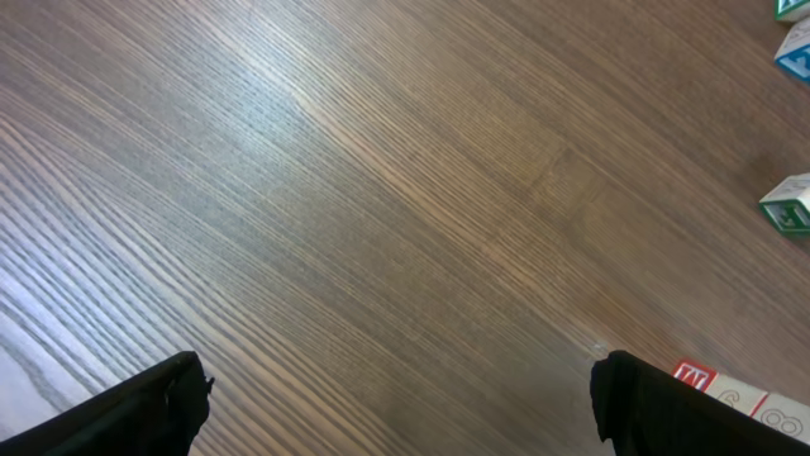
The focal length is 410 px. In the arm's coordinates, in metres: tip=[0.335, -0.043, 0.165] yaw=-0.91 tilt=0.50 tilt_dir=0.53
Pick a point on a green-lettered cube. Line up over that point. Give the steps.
Green-lettered cube: at (786, 203)
Where the gripper would land: (386, 289)
Error right in the picture ≈ 0.265 m
Error up in the picture ≈ 0.060 m
Picture right, in the arm's axes = (cos(yaw), sin(yaw)) = (cos(-0.91), sin(-0.91)) = (0.614, -0.790)
Picture up, in the arm's axes = (-sin(yaw), cos(yaw)) = (0.790, 0.614)
Move = error right × picture right + error up × picture up = 0.265 × (0.614, -0.790) + 0.060 × (0.790, 0.614) = (0.210, -0.173) m
Goal = tip + move = (0.335, -0.043) + (0.210, -0.173) = (0.545, -0.216) m
Length of the move = √(0.210² + (-0.173)²) = 0.272 m
Already lined up (within 0.02 m)? 0.272 ≥ 0.02, so no
